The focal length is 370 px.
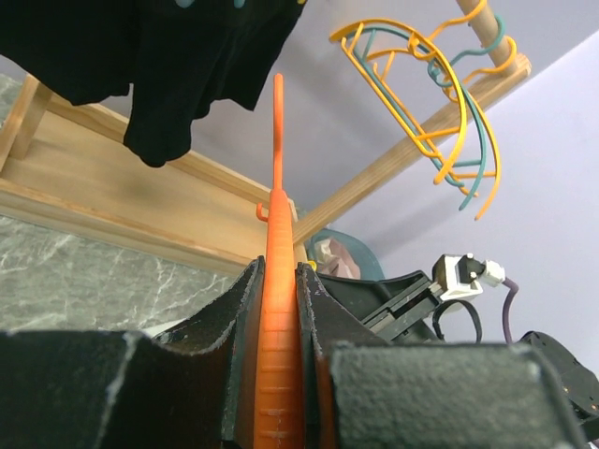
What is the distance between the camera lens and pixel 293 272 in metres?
0.129

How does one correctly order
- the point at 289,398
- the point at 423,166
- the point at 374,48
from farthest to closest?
1. the point at 423,166
2. the point at 374,48
3. the point at 289,398

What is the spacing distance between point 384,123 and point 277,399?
0.841 meters

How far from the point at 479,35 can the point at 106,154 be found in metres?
0.615

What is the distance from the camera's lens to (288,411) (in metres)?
0.090

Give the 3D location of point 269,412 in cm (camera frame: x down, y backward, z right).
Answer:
(4.6, -9.1, -0.7)

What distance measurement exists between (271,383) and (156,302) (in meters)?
0.509

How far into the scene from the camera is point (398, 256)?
947mm

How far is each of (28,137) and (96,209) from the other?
129mm

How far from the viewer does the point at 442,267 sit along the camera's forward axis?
1.154ft

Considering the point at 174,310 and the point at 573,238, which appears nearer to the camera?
the point at 174,310

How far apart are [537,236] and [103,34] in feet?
2.647

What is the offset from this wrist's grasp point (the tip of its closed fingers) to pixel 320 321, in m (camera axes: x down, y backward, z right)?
(0.005, 0.063, 0.011)

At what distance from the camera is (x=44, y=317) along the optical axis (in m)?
0.436

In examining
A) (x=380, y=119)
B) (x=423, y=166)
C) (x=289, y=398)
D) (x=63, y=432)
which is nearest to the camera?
(x=63, y=432)

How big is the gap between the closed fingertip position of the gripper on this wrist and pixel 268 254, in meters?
0.016

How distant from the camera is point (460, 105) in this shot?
0.433m

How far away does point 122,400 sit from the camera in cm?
3.4

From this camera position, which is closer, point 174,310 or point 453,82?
point 453,82

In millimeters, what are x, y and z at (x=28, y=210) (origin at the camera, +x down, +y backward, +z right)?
(-21, -466, -347)

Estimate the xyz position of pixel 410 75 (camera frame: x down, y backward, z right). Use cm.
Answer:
(-31.7, -76.0, 23.4)

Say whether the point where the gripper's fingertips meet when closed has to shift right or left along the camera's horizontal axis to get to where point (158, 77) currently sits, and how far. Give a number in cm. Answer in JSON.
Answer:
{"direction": "left", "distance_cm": 14.8}

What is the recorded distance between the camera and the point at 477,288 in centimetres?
32.6

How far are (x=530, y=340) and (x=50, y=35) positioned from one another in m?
0.504

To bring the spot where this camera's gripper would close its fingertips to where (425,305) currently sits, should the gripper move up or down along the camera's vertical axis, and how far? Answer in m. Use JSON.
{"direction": "down", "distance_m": 0.046}

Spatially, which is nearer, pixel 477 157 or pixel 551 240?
pixel 551 240

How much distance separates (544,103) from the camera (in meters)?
0.794
